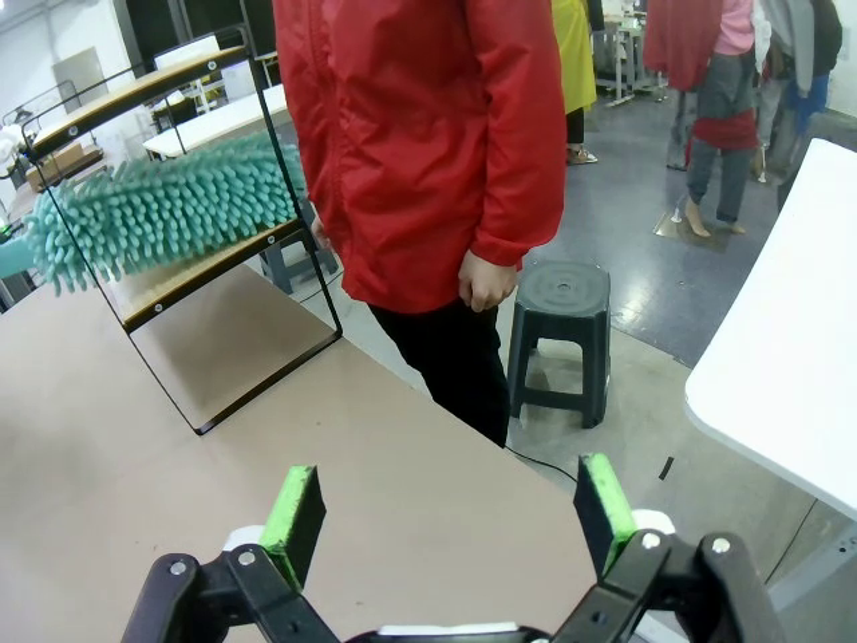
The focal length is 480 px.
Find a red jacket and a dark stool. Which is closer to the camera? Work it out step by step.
Red jacket: at (417, 149), depth ≈ 56.9 cm
Dark stool: at (563, 288), depth ≈ 131.9 cm
Comparison: 56.9 < 131.9
Answer: red jacket
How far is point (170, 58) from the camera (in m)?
4.155
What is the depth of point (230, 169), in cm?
41.9
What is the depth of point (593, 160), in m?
2.974
